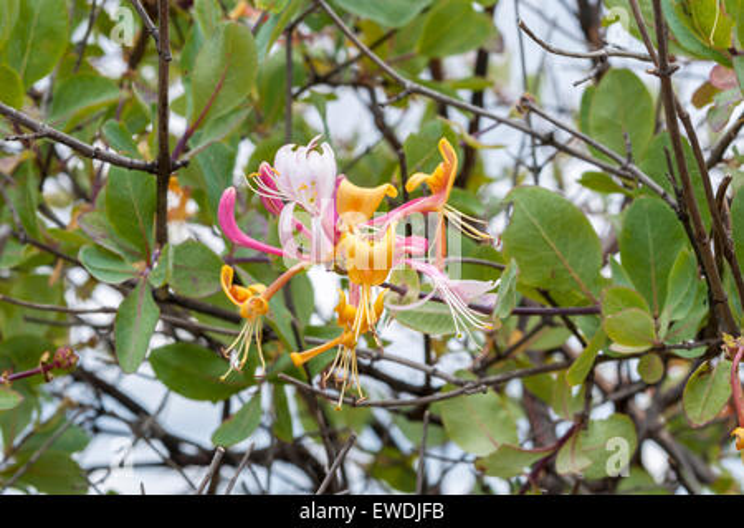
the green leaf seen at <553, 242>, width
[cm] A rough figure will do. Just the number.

2

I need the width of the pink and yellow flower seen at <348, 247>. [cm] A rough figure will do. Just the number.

6

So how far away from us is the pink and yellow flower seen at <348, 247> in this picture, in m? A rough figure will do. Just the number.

0.29

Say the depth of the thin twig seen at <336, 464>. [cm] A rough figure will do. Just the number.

32

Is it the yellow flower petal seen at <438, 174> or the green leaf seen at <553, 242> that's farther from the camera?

green leaf

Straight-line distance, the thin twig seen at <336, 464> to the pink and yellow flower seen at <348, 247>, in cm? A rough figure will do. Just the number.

6

